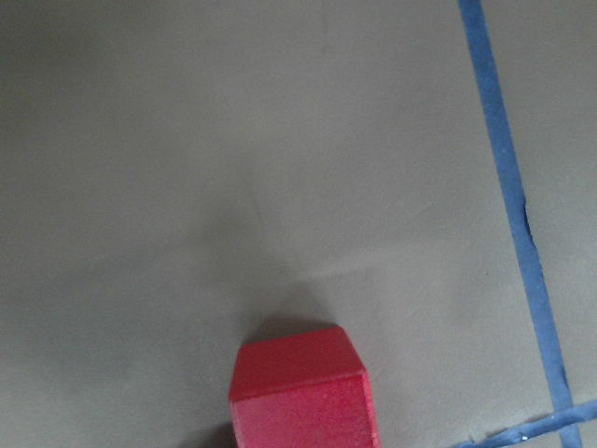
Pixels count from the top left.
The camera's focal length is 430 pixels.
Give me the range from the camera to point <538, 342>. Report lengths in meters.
I'd estimate 0.210 m.
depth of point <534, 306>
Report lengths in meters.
Roughly 0.208 m.
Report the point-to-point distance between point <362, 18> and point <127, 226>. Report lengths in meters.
I get 0.138 m.
